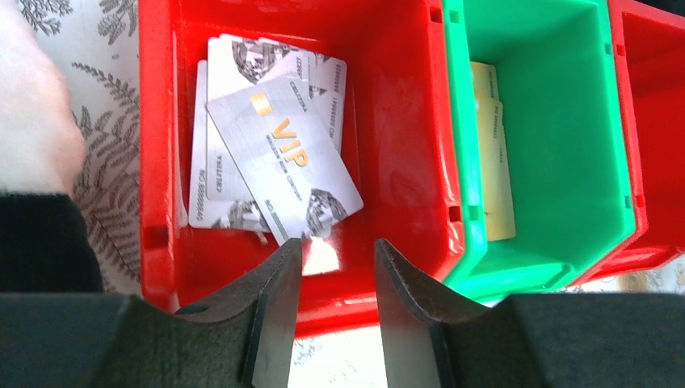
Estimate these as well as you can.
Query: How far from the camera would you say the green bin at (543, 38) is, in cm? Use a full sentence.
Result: The green bin at (543, 38) lies at roughly 22.3 cm from the camera.
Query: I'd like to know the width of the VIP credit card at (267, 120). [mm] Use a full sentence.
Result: The estimated width of the VIP credit card at (267, 120) is 52 mm.
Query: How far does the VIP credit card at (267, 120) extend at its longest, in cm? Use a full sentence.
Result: The maximum extent of the VIP credit card at (267, 120) is roughly 8.8 cm.
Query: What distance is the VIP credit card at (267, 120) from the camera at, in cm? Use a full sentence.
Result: The depth of the VIP credit card at (267, 120) is 18.7 cm.
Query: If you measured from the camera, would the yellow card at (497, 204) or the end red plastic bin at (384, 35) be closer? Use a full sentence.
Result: Of the yellow card at (497, 204) and the end red plastic bin at (384, 35), the lower depth value goes to the end red plastic bin.
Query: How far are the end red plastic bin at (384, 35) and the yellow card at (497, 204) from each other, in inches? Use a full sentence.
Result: The estimated distance from the yellow card at (497, 204) to the end red plastic bin at (384, 35) is 5.7 in.
